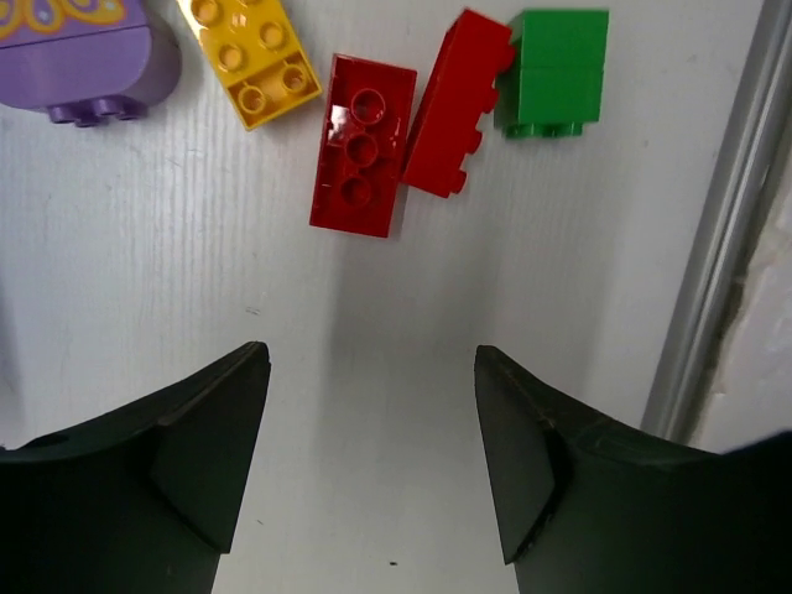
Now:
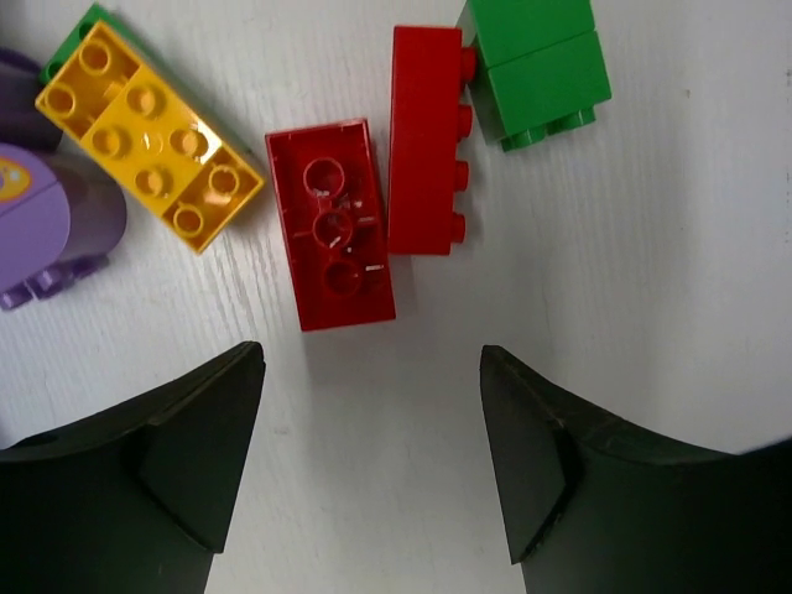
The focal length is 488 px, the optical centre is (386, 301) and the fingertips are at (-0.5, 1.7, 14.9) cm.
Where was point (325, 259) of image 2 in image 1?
[347, 171]
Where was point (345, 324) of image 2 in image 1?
[345, 230]
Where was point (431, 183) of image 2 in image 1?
[451, 139]
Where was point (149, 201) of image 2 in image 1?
[221, 71]
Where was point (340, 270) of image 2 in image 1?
[356, 185]
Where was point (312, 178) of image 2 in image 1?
[357, 103]
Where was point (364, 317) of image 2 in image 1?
[362, 229]
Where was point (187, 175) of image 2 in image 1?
[261, 62]
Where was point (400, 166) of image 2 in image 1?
[433, 117]
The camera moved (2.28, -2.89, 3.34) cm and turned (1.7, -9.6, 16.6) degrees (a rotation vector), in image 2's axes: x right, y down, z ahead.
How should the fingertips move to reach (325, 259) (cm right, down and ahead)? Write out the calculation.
Match in image 1: (347, 171)
Lens distortion: small
Without the rotation = (347, 171) rotated by (-1.7, 9.6, -16.6) degrees = (395, 192)
Disparity in x = 395 − 325 = 70 px
Pixels from centre = 395 − 386 = 9 px
Depth = (focal length × move right − pixels from centre × move ahead) ÷ disparity = (488 × 2.28 − 9 × 3.34) ÷ 70 = (1112.64 − 30.06) ÷ 70 = 1082.58 ÷ 70 = 15.5 cm
Right of the camera = (x − centre x) × depth ÷ focal length = (325 − 386) × 15.5 ÷ 488 = -1.9 cm
Down from the camera = (y − centre y) × depth ÷ focal length = (259 − 301) × 15.5 ÷ 488 = -1.3 cm
From the fingertips = (right, down, depth) − fingertips = (-1.9, -1.3, 15.5) − (-0.5, 1.7, 14.9) = (-1.4, -3.0, 0.6) cm
Would closing now pinch that exact spot? no
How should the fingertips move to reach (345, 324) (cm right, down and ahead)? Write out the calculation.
Match in image 1: (345, 230)
Lens distortion: small
Without the rotation = (345, 230) rotated by (-1.7, 9.6, -16.6) degrees = (409, 248)
Disparity in y = 248 − 324 = -76 px
Pixels from centre = 248 − 301 = -53 px
Depth = (focal length × move down − pixels from centre × move ahead) ÷ disparity = (488 × (-2.89) − (-53) × 3.34) ÷ (-76) = (-1410.32 − (-177.02)) ÷ (-76) = -1233.3 ÷ (-76) = 16.2 cm
Right of the camera = (x − centre x) × depth ÷ focal length = (345 − 386) × 16.2 ÷ 488 = -1.4 cm
Down from the camera = (y − centre y) × depth ÷ focal length = (324 − 301) × 16.2 ÷ 488 = 0.8 cm
From the fingertips = (right, down, depth) − fingertips = (-1.4, 0.8, 16.2) − (-0.5, 1.7, 14.9) = (-0.9, -0.9, 1.3) cm
Would closing now pinch that exact spot? maybe
